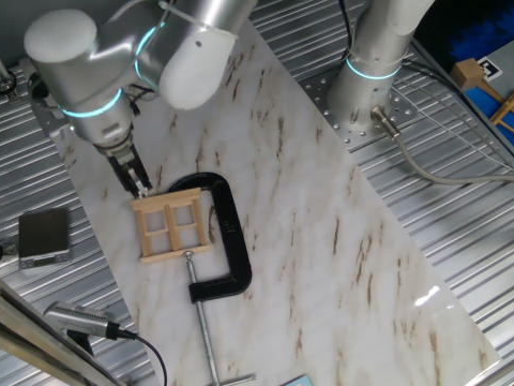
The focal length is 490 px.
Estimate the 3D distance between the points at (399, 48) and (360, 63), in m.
0.087
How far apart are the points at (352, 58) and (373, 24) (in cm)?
11.0
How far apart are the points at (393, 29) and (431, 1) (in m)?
0.080
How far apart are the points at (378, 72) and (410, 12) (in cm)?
16.8
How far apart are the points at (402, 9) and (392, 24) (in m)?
0.047
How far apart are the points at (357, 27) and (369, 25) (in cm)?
4.6
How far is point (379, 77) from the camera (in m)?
1.074
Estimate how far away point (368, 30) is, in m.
0.984
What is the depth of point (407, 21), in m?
0.936
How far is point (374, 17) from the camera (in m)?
0.956
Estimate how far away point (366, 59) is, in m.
1.038
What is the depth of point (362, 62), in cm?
105.1
